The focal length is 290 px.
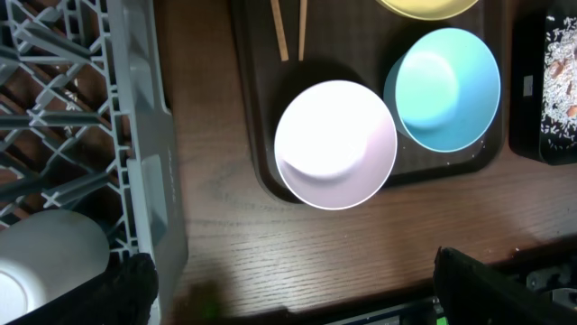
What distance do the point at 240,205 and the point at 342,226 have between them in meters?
0.12

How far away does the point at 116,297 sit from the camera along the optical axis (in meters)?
0.08

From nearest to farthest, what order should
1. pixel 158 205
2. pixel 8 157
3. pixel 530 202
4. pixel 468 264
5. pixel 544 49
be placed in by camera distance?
pixel 468 264 < pixel 158 205 < pixel 8 157 < pixel 544 49 < pixel 530 202

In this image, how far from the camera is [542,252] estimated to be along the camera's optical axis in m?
0.40

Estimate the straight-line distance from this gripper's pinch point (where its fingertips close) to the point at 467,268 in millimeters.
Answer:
52

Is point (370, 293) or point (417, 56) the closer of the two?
point (417, 56)

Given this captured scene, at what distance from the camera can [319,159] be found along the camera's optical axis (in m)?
0.31

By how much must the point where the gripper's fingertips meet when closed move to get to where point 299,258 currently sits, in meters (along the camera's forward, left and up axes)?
(0.236, -0.012, -0.074)

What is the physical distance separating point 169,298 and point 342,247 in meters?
0.19

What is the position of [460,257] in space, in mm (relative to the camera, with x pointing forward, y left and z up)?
(81, -47, -26)

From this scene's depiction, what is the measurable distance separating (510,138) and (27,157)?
0.53m

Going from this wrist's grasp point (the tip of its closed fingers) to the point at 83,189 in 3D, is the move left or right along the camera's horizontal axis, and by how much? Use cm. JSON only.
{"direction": "left", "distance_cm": 15.5}

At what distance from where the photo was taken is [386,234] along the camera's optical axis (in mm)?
349

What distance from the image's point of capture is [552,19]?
0.35 metres

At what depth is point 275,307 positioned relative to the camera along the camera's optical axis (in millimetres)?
333

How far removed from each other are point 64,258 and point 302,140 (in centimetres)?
21.6

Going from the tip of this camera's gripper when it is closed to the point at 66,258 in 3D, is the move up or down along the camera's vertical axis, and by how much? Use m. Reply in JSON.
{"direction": "down", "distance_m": 0.029}

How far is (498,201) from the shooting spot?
37.5cm

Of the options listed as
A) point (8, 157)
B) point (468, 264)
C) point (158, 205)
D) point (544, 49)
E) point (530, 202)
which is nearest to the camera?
point (468, 264)

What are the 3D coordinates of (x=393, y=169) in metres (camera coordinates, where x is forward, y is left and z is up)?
(0.338, -0.119, -0.007)

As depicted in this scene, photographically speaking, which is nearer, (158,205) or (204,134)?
(158,205)

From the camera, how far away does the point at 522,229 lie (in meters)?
0.39

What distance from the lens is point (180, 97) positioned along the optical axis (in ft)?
0.93

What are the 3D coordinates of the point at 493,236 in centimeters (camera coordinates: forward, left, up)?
(38.1, -26.8, -9.6)

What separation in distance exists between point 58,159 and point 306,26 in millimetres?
266

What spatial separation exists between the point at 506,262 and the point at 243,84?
1.350 feet

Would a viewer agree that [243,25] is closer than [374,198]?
Yes
